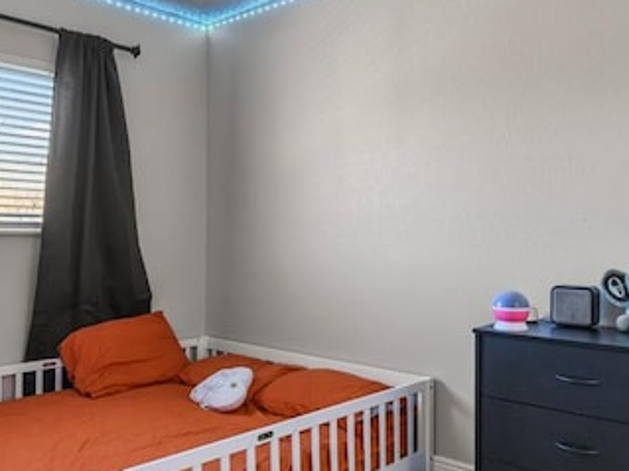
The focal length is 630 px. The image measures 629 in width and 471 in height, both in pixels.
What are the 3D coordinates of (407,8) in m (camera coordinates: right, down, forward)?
(0.42, -1.04, 2.97)

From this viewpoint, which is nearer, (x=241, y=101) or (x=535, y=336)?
(x=535, y=336)

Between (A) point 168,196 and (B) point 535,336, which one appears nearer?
(B) point 535,336

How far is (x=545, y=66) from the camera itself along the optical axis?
2602mm

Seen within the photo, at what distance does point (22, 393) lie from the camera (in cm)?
294

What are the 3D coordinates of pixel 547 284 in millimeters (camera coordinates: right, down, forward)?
(902, 194, 2598)

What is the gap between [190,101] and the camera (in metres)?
3.77

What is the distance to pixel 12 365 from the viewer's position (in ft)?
9.46

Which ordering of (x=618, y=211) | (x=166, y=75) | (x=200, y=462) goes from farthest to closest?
1. (x=166, y=75)
2. (x=618, y=211)
3. (x=200, y=462)

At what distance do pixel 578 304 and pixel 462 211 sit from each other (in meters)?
0.64

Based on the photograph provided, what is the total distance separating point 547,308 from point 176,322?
2061 mm

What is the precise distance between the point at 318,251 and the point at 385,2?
1.26 metres

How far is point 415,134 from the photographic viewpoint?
296 cm

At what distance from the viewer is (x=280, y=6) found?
3.46 m

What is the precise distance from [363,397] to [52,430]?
1268 millimetres

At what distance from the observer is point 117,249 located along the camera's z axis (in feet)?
10.7

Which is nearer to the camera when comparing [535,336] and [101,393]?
[535,336]

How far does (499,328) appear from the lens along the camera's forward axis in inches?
93.9

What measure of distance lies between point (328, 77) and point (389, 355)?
56.2 inches

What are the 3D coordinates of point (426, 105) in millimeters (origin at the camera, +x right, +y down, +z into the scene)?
(495, -587, 2917)

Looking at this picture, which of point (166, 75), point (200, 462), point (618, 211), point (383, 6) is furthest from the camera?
point (166, 75)

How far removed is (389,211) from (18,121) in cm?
187

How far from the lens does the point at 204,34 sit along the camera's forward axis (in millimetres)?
3847
